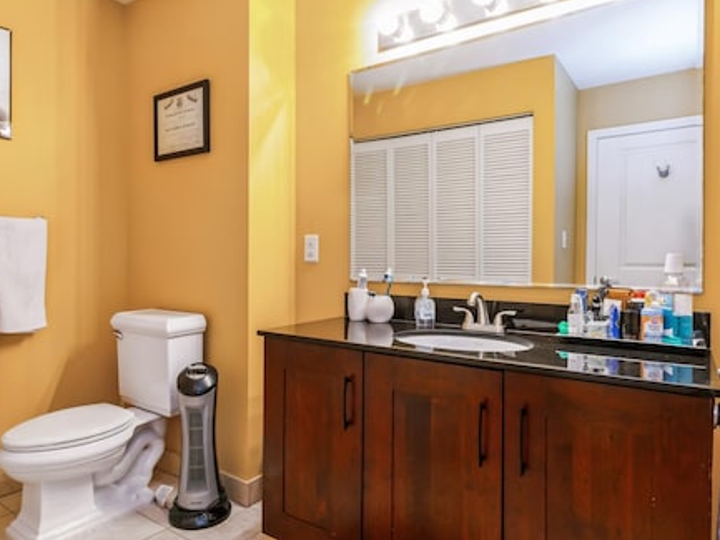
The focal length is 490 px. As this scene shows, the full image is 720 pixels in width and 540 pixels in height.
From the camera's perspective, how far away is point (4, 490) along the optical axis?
2201mm

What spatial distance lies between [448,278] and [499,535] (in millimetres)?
977

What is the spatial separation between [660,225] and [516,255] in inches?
18.1

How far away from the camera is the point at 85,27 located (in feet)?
8.12

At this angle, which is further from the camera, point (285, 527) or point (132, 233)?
point (132, 233)

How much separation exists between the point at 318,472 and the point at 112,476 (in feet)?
3.72

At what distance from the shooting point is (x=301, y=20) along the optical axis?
240cm

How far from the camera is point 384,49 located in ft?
7.10

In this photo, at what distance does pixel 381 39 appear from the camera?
2161 mm

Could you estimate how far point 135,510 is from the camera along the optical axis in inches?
84.0

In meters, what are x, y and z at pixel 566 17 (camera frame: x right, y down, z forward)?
(0.72, -0.90, 1.79)

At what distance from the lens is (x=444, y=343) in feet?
6.07

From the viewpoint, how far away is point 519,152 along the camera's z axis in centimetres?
189

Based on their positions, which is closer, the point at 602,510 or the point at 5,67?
the point at 602,510

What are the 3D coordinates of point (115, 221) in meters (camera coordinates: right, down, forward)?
(-1.38, -0.27, 2.67)

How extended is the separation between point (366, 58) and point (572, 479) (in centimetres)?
182

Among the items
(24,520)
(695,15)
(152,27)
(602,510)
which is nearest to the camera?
(602,510)

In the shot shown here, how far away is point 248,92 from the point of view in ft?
7.25

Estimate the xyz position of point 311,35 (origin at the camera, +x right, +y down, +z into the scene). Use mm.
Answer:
(-242, -1151, 2377)

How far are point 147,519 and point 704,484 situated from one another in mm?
1999

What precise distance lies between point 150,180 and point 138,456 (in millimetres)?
1421

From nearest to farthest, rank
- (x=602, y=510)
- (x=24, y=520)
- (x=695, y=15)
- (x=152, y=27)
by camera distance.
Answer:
(x=602, y=510)
(x=695, y=15)
(x=24, y=520)
(x=152, y=27)

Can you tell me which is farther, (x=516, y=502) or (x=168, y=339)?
(x=168, y=339)
